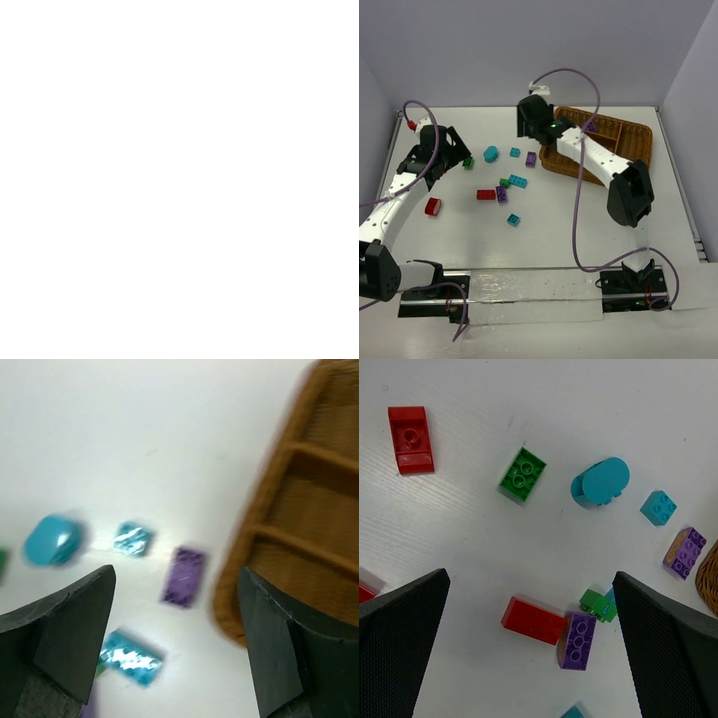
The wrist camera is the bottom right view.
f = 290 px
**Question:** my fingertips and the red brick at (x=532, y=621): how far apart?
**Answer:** I estimate 0.174 m.

